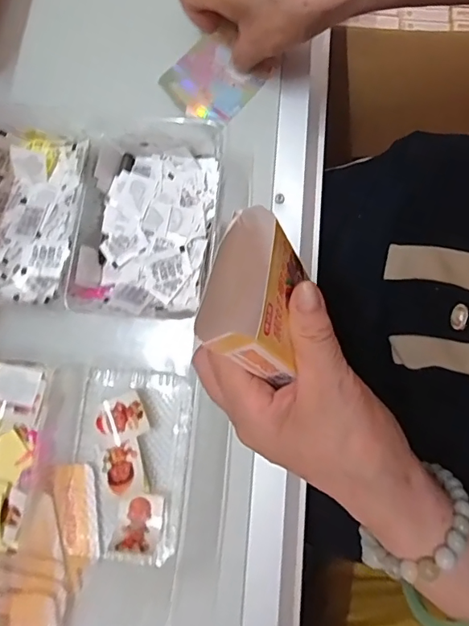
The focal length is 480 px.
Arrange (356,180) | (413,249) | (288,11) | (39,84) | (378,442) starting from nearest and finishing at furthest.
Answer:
(378,442), (288,11), (413,249), (39,84), (356,180)

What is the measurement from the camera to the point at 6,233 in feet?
1.172

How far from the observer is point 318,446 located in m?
0.247

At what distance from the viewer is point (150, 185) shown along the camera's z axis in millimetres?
362

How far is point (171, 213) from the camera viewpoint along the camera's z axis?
1.168ft

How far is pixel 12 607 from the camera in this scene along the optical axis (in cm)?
36.5

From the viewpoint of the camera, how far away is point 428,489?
254 mm

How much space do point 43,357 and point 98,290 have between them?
0.059 m

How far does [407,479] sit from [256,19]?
28.9 cm

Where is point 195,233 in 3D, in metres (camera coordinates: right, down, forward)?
(-0.029, -0.061, 0.353)

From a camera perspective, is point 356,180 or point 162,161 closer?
point 162,161

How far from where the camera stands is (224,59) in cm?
36.4

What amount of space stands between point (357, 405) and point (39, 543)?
254 millimetres

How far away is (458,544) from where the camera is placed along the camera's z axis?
0.252 metres

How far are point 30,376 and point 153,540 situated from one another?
5.42 inches

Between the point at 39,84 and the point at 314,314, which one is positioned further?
the point at 39,84

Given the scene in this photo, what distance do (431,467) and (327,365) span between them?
0.108 m

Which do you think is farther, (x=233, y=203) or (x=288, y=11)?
(x=233, y=203)

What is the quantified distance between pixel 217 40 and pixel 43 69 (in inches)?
7.05

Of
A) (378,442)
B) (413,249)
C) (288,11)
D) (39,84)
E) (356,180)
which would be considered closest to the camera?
(378,442)

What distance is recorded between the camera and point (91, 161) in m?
0.342

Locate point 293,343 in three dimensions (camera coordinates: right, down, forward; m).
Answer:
(0.031, 0.013, 0.254)

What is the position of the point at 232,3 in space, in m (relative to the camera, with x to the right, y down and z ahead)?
(-0.002, -0.213, 0.295)
